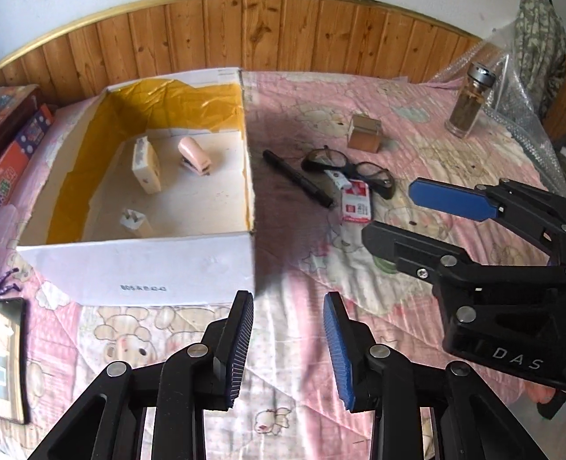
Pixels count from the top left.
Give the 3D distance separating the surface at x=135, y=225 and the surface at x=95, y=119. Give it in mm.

199

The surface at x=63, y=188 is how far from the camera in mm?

244

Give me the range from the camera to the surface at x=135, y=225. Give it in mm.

274

